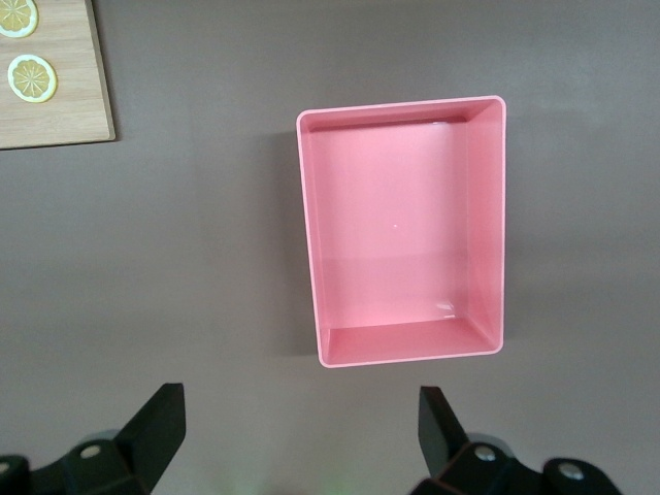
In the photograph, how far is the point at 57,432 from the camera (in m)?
0.643

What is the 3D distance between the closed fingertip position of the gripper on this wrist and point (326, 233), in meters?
0.425

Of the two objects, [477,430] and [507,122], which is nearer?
[507,122]

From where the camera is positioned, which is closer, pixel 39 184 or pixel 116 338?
pixel 39 184

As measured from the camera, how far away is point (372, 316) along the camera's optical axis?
60.9 cm

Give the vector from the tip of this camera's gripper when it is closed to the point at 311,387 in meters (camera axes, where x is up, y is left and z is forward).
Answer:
(-0.160, 0.022, 0.470)

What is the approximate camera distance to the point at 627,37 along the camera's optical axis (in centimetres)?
52.9

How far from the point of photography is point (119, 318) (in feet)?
1.979

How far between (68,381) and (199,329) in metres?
0.230

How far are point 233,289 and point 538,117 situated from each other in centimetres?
50.0

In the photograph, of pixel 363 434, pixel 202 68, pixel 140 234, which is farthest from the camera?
pixel 363 434

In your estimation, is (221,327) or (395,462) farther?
(395,462)

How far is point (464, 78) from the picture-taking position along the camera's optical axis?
538mm

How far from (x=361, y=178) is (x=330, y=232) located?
8.8 cm

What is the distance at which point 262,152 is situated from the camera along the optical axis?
1.820 feet

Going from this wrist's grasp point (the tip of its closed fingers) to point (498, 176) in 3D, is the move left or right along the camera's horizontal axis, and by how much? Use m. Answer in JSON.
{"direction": "right", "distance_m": 0.209}

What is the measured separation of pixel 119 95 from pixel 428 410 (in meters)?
0.578

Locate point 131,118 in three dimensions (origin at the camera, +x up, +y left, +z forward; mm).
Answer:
(179, 275, 542)

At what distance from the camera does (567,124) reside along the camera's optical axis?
552 mm

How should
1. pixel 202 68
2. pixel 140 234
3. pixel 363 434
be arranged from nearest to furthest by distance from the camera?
pixel 202 68 → pixel 140 234 → pixel 363 434

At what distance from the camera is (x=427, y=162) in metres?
0.561

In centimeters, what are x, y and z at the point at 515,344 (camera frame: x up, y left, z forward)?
(-15.0, -28.6, 62.3)

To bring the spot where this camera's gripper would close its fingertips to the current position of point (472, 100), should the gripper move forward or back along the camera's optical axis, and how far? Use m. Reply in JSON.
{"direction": "forward", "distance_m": 0.287}

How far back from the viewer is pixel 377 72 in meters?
0.535

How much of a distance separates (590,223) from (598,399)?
0.296 metres

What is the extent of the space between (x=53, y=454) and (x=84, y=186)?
45.0cm

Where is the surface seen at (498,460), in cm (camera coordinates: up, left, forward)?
(-5.4, -4.2, 10.1)
